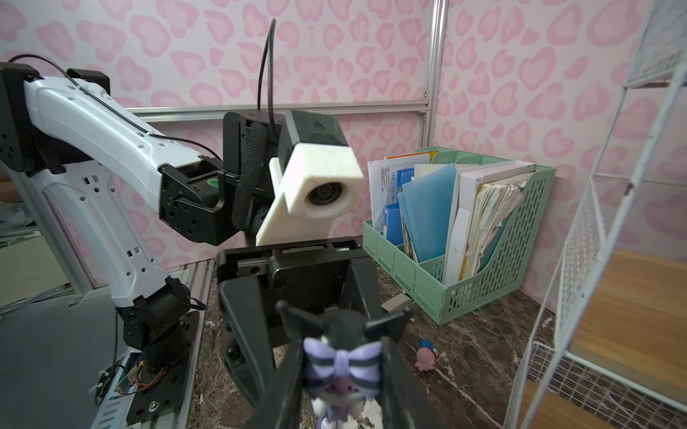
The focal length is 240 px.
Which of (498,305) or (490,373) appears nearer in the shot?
(490,373)

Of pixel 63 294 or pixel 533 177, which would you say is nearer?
pixel 533 177

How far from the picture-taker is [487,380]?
1.290ft

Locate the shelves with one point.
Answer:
[632, 315]

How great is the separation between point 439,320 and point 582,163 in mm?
399

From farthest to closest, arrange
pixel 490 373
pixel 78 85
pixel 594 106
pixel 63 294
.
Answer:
pixel 63 294 → pixel 594 106 → pixel 490 373 → pixel 78 85

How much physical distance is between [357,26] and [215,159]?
0.596 meters

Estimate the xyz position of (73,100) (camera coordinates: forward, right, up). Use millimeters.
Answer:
(242, -270, 108)

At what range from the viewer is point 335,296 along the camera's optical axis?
0.179 m

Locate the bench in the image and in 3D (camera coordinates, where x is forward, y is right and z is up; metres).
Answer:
[483,371], at (0.406, 0.242, -0.247)

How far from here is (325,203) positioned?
0.407 ft

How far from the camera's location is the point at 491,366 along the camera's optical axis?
41.4 cm

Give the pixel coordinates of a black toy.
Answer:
[343,327]

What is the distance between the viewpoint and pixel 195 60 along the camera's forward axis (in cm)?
56.2

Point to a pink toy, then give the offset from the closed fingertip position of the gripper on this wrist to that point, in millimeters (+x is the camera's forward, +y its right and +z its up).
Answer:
(425, 356), offset (313, 143, -174)

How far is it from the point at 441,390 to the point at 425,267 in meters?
0.220

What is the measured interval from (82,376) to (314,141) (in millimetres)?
610

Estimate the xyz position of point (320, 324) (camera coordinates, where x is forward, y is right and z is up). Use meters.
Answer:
(0.093, -0.008, -0.039)

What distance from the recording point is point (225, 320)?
0.136 meters

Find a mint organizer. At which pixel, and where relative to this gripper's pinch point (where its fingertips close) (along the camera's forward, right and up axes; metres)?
[483,282], offset (0.414, 0.302, -0.082)

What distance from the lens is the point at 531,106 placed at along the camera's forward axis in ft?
1.755

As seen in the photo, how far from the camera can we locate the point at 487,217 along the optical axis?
437 millimetres
